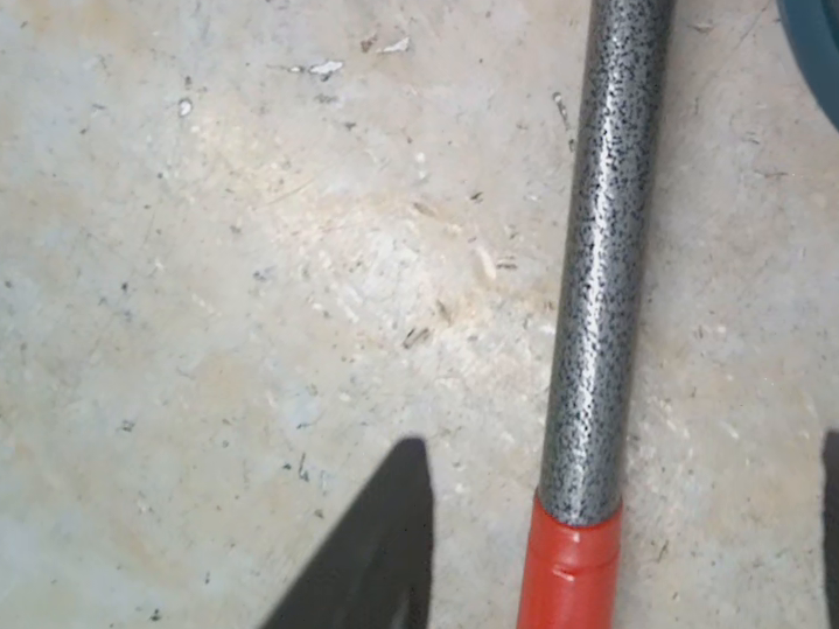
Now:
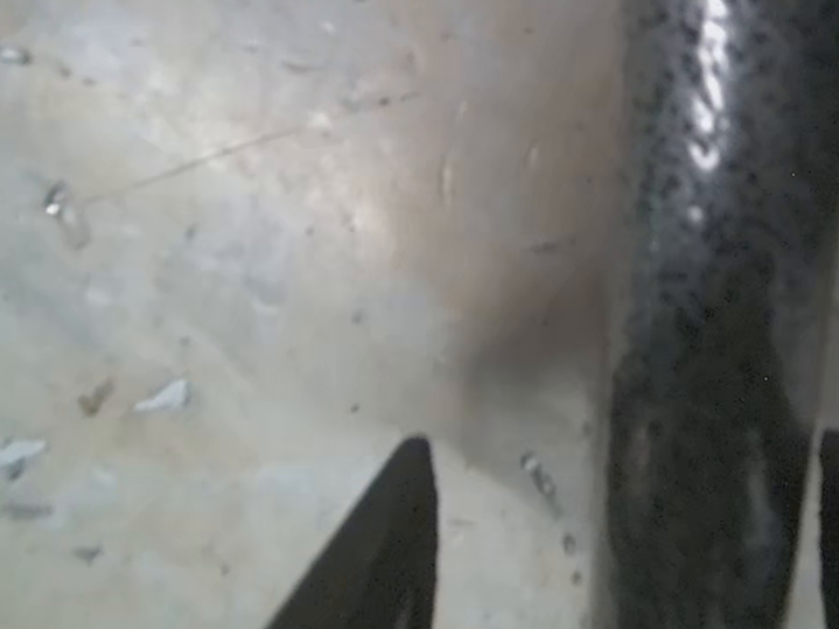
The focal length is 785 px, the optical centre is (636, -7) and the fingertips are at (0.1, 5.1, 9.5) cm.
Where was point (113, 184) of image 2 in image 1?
out of view
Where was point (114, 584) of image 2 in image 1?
[358, 143]
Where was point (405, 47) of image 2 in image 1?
out of view
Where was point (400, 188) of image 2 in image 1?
out of view
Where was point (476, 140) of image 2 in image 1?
out of view
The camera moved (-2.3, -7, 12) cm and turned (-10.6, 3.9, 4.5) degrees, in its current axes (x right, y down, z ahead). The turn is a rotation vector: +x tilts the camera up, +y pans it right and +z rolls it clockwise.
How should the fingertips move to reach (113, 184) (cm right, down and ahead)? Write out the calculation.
In image 1: out of view, so can't triangulate
Depth by eye: about 9.5 cm
Right of the camera: about -6.3 cm
Down from the camera: about 2.1 cm
From the fingertips = (right, down, depth) - fingertips = (-6.3, 2.1, 9.5) - (0.1, 5.1, 9.5) = (-6.4, -3.0, 0.0) cm
If I closed now, would that point be between the fingertips? no
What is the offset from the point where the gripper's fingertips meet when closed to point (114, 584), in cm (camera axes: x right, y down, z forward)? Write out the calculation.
In image 1: (358, 143)
Lens distortion: small
Without the rotation = (358, 143) rotated by (10.6, -3.9, -4.5) degrees = (310, 21)
Shift in y = 21 - 584 = -563 px
Pixels from centre = 21 - (-7) = 28 px
Depth = (focal length * move down - pixels from centre * move ahead) / shift = (785 * (-7) - 28 * 12) / (-563) = (-5495 - 336) / (-563) = -5831 / (-563) = 10.4 cm
Right of the camera: about -6.9 cm
Down from the camera: about 7.3 cm
From the fingertips = (right, down, depth) - fingertips = (-6.9, 7.3, 10.4) - (0.1, 5.1, 9.5) = (-7.0, 2.2, 0.9) cm
If I closed now, would that point be between the fingertips? no
